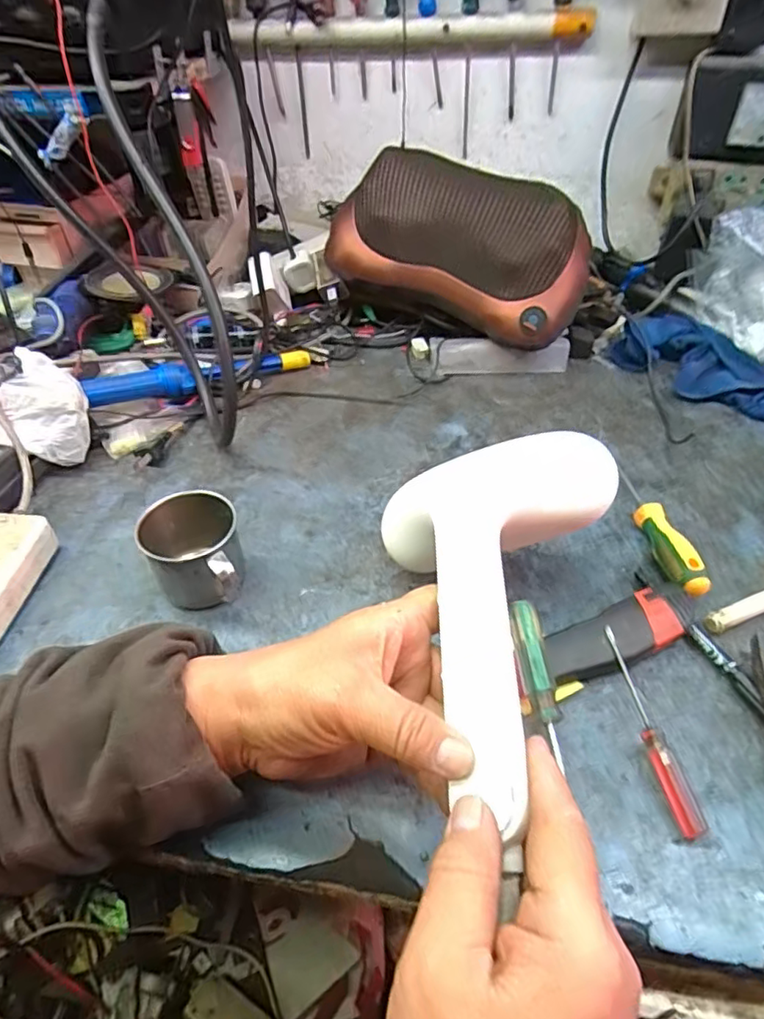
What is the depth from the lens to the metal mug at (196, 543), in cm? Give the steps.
Opposite edges: (190, 490), (189, 611)
Actual size across the view ≈ 8.8 cm
Size in pixels = √((190 - 189)² + (611 - 490)²) = 121 px
Focal length ≈ 580 px
Distance from the camera = focal length × actual size / size in pixels = 580 × 8.8 / 121 = 42.2 cm
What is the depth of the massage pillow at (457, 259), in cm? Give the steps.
Opposite edges: (338, 207), (586, 288)
Actual size across the view ≈ 29.5 cm
Size in pixels = √((586 - 338)² + (288 - 207)²) = 261 px
Distance from the camera = focal length × actual size / size in pixels = 580 × 29.5 / 261 = 65.6 cm
